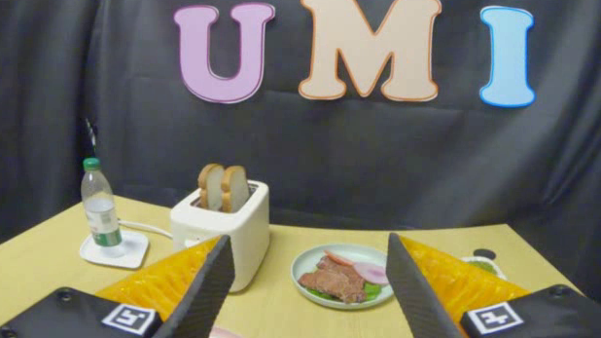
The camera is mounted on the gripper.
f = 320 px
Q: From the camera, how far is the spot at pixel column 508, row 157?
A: 70.8 cm
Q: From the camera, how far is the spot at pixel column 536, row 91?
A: 65.4 cm
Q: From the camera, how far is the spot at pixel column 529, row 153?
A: 68.7 cm
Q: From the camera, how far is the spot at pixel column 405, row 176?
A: 79.9 cm
